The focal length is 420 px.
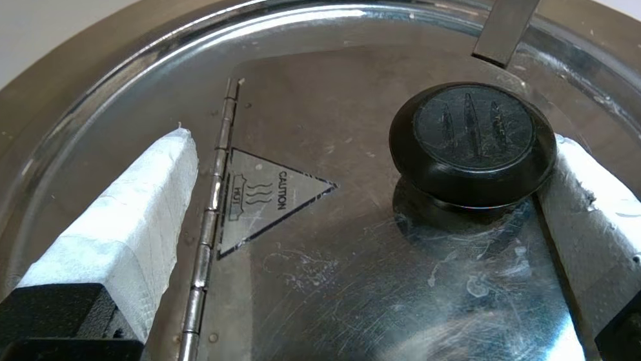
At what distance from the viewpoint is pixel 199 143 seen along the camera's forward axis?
153 mm

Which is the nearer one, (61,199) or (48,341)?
(48,341)

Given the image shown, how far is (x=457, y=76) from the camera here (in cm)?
17.0

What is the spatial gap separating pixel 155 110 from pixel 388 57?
9.7 centimetres

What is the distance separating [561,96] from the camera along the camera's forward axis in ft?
0.525

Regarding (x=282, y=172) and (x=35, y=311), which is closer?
(x=35, y=311)

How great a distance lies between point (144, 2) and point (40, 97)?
69 mm

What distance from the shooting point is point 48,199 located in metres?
0.140

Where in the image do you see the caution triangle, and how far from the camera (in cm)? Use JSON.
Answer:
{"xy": [261, 198], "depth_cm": 13.9}

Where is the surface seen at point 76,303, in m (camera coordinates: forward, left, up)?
(0.080, 0.046, -0.023)

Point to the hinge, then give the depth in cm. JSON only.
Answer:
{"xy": [210, 219], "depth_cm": 13.8}

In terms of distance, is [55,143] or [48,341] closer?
[48,341]

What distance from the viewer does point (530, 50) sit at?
0.572 feet

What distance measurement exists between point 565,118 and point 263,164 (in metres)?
0.112

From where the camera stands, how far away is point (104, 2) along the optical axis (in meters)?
0.213

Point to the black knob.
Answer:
(471, 140)

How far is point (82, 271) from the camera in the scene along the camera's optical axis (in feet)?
0.283

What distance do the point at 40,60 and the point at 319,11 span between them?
12.5 centimetres

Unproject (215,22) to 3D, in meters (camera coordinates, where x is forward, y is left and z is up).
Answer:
(0.190, 0.048, 0.072)

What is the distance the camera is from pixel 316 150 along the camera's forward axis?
0.492 feet
